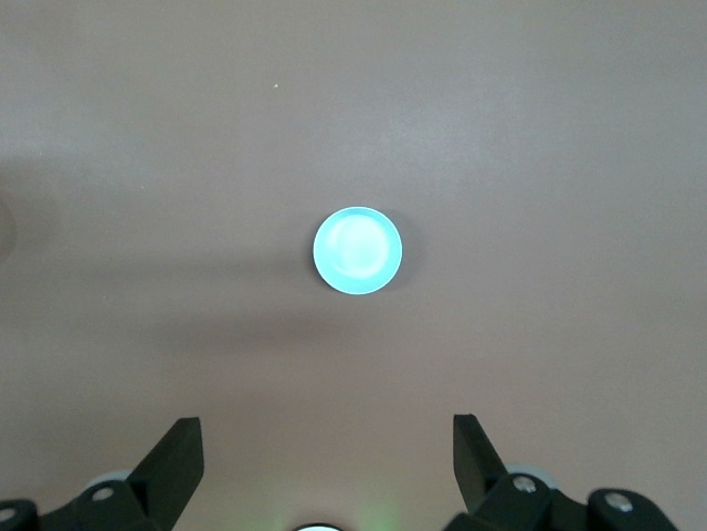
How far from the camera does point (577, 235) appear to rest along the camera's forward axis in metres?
0.608

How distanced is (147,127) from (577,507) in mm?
639

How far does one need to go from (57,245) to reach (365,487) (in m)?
0.591

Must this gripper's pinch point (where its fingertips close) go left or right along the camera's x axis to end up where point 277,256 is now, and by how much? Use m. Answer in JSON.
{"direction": "left", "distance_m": 0.102}

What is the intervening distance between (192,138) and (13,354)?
42.8 centimetres

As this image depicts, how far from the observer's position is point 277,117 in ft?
1.905

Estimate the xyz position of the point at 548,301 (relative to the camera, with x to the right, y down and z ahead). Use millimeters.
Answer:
(282, 50, 625)

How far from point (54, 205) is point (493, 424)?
2.373 ft

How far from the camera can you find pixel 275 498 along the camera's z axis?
68.3cm

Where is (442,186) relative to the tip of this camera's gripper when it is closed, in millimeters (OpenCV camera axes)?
(131, -172, 433)

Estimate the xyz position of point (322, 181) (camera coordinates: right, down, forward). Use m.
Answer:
(-0.048, -0.119, 0.596)

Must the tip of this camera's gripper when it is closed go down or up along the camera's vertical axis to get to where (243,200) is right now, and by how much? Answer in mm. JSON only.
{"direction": "up", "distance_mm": 153}

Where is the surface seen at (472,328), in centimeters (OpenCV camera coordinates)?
(17.2, 9.0, 63.3)

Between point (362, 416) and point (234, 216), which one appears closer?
point (234, 216)

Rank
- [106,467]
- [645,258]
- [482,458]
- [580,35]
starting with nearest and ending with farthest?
1. [482,458]
2. [580,35]
3. [645,258]
4. [106,467]

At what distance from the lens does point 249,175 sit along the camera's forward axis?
59.4 centimetres

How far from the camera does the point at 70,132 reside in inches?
22.97

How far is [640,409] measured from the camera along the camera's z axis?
2.150 ft

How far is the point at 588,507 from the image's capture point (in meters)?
0.099

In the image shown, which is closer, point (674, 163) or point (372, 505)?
point (674, 163)

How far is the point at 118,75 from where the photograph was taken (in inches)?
22.49

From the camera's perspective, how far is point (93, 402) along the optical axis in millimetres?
654

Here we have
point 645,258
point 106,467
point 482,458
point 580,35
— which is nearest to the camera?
point 482,458

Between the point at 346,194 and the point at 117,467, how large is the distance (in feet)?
1.844

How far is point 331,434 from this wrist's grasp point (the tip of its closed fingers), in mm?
538

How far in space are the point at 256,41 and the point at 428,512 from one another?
2.461 feet

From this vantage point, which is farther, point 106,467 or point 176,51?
point 106,467
